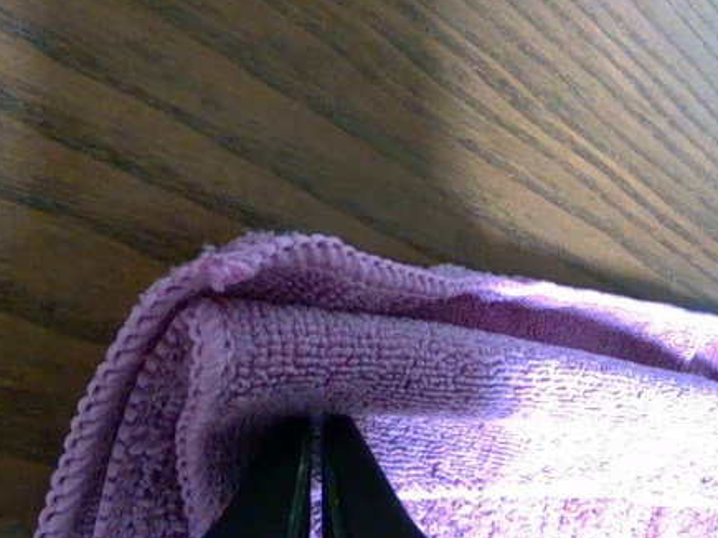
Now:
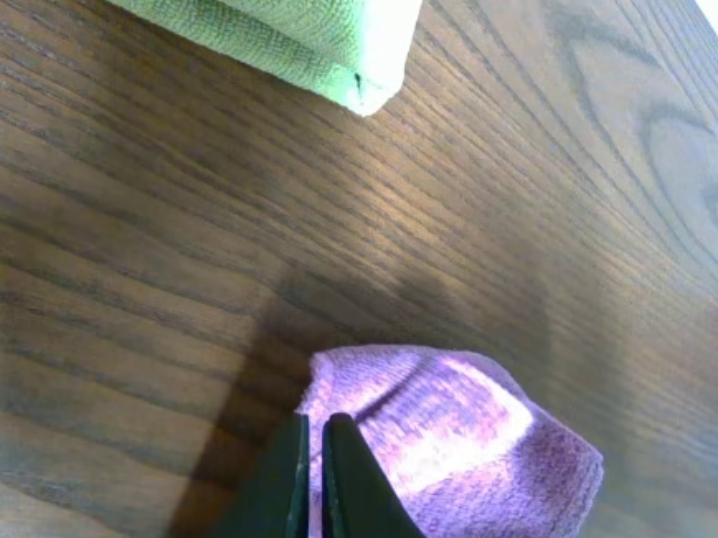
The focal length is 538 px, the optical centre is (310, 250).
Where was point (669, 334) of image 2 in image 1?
out of view
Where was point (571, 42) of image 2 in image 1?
out of view
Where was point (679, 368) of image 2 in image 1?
out of view
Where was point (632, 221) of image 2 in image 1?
out of view
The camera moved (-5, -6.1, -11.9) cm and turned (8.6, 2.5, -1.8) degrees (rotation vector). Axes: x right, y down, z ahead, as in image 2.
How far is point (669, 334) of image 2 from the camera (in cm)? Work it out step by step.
In image 1: out of view, so can't triangulate
Estimated depth ≈ 33.4 cm
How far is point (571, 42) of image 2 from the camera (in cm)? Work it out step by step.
In image 1: out of view, so can't triangulate
Estimated depth ≈ 26.4 cm
